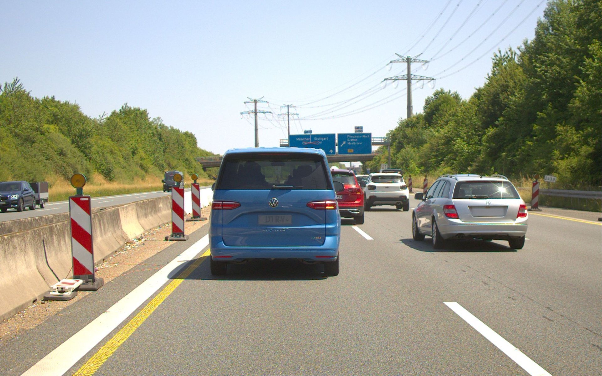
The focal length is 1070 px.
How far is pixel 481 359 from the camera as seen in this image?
8.70m

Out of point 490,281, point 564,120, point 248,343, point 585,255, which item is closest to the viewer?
point 248,343

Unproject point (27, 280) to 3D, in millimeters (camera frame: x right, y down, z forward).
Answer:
(-3094, 1095, 12242)

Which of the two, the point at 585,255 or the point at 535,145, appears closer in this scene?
the point at 585,255

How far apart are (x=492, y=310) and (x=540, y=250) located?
9.08m

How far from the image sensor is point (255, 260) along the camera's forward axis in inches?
581

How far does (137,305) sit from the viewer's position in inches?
483

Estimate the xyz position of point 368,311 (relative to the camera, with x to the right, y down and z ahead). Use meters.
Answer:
(0.76, 1.38, 11.78)

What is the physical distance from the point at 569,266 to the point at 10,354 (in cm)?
1057

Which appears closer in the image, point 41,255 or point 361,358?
point 361,358

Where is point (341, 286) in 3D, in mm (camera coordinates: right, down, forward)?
(569, 1356, 14369)

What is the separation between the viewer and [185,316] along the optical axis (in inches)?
448

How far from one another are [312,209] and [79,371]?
6940mm

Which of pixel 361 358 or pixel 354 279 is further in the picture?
pixel 354 279

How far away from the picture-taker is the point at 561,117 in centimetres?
7097

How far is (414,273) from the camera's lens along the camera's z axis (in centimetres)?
1618

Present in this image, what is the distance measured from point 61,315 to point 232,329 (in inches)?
83.1

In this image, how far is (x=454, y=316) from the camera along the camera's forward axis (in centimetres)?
1132

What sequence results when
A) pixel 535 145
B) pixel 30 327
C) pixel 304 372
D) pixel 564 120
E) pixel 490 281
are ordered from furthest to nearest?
pixel 535 145, pixel 564 120, pixel 490 281, pixel 30 327, pixel 304 372

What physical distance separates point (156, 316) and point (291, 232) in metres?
3.72

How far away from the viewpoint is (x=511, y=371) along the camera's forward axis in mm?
8284

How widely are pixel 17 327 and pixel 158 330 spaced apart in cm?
145

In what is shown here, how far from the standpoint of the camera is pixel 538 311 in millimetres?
11768
